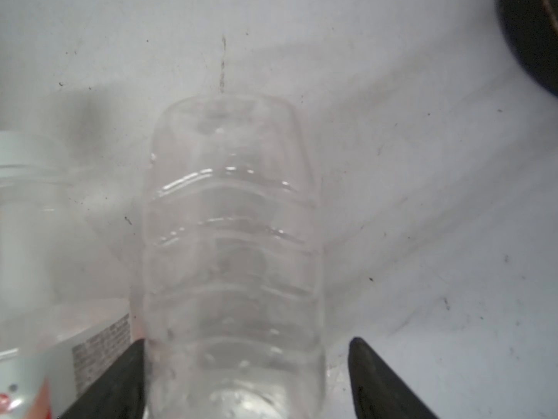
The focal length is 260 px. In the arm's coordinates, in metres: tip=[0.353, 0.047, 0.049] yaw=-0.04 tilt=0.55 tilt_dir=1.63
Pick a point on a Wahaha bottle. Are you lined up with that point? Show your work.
Wahaha bottle: pixel (0, 374)
Going straight down, the gripper lands at: (256, 318)
Gap right in the picture ≈ -0.067 m
Gap up in the picture ≈ 0.004 m
Picture right, in the arm's axes = (cos(yaw), sin(yaw)) = (cos(-0.04), sin(-0.04)) = (0.999, -0.040)
Picture up, in the arm's axes = (-sin(yaw), cos(yaw)) = (0.040, 0.999)
Move = gap right * picture right + gap up * picture up = -0.067 * (0.999, -0.040) + 0.004 * (0.040, 0.999) = (-0.067, 0.007) m
Target = tip + move = (0.353, 0.047) + (-0.067, 0.007) = (0.286, 0.054) m
Length of the move = sqrt((-0.067)^2 + 0.007^2) = 0.067 m
Lined up (within 0.02 m)? 0.067 >= 0.02, so no
